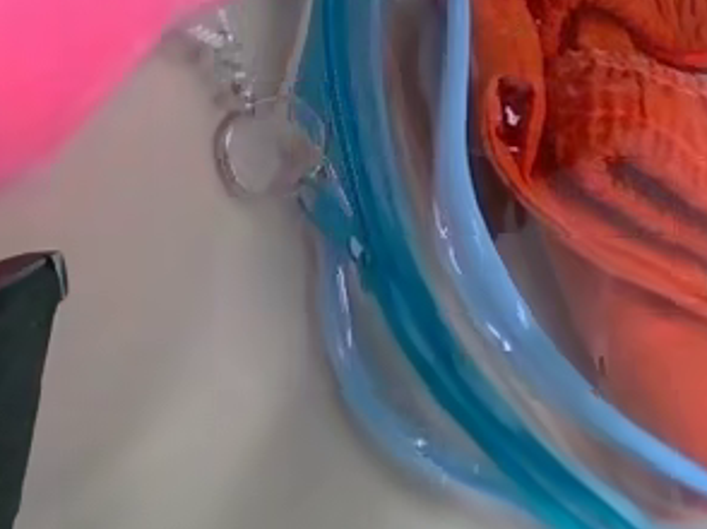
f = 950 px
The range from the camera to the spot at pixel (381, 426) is 14.6 cm.
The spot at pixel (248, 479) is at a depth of 13.5 cm.
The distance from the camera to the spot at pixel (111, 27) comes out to 10.3 cm.
